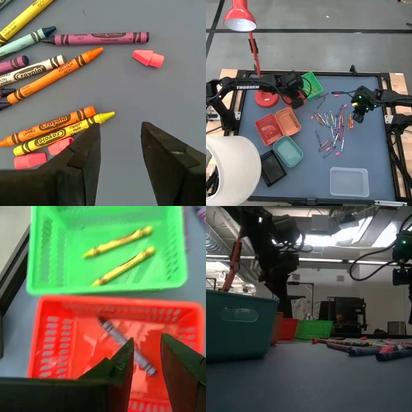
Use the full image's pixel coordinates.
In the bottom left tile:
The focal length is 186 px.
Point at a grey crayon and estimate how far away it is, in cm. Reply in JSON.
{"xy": [115, 333], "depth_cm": 20.8}
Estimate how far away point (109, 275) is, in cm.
21.9
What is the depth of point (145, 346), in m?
0.207
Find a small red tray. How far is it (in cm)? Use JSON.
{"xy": [55, 343], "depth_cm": 20.0}
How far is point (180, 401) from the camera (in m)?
0.072
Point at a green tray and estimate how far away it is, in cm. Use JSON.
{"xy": [38, 257], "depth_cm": 19.4}
